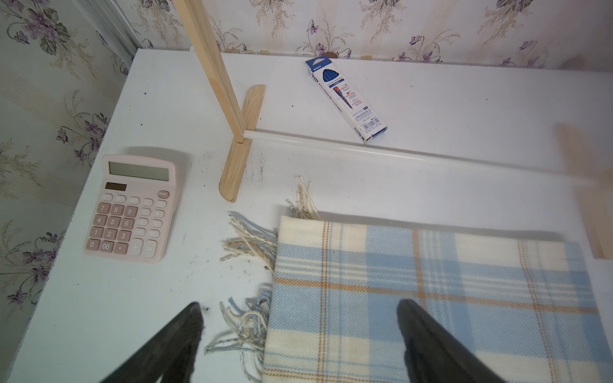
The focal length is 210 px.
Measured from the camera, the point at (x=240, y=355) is 0.285 meters away.
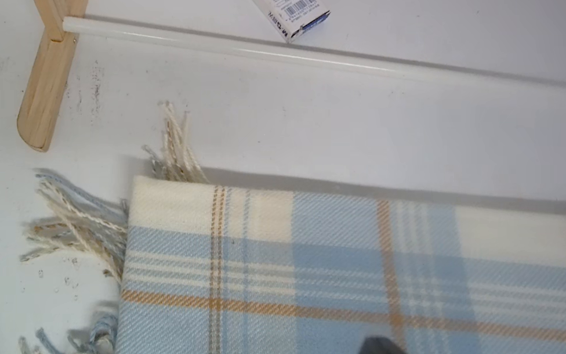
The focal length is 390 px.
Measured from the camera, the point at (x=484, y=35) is 0.452 meters away.
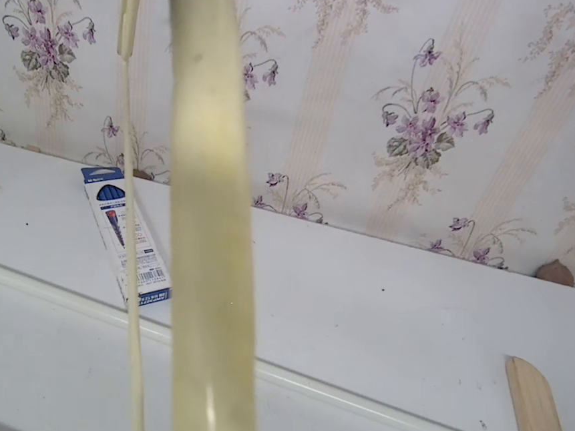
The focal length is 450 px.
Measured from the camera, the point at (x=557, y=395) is 0.454 meters away.
